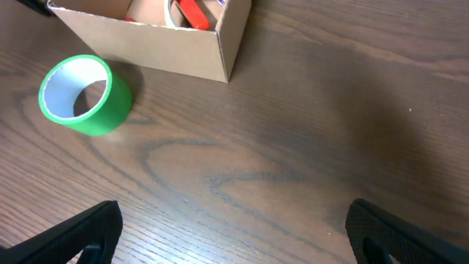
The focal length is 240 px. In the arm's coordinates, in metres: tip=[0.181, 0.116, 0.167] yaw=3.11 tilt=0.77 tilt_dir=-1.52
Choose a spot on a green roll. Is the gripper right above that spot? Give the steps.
Green roll: at (83, 70)
Where the gripper would land: (245, 215)
Error right in the image ≈ -0.204 m
Error up in the image ≈ 0.173 m
Image right, in the arm's axes = (cos(yaw), sin(yaw)) = (cos(3.11), sin(3.11)) = (-1.000, 0.032)
Image up, in the arm's axes = (-sin(yaw), cos(yaw)) = (-0.032, -1.000)
Move = error right × image right + error up × image up = -0.204 × (-1.000, 0.032) + 0.173 × (-0.032, -1.000) = (0.198, -0.180) m
Goal = tip + move = (0.181, 0.116) + (0.198, -0.180) = (0.379, -0.064) m
Distance to move = √(0.198² + (-0.180)²) = 0.268 m
Lined up (within 0.02 m)? 0.268 ≥ 0.02, so no
